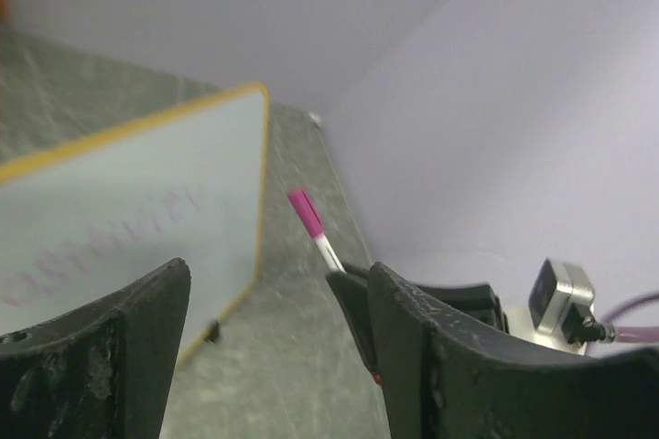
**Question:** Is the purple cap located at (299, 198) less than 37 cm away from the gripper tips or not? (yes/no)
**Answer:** Yes

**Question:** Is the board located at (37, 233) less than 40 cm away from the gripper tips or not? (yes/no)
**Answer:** Yes

